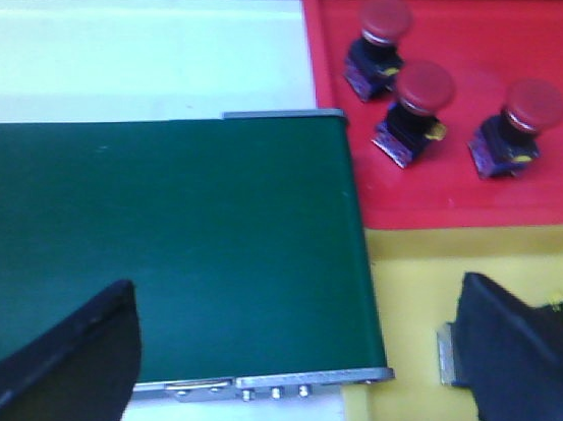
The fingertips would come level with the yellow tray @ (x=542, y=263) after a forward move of 214 millimeters.
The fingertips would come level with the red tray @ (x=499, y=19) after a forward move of 385 millimeters.
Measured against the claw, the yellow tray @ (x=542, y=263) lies right.
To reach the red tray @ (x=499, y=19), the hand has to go right.
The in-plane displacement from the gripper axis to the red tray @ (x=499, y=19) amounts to 179 millimeters to the right and 45 millimeters up.
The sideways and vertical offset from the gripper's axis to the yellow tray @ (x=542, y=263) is 168 millimeters to the right and 110 millimeters down.
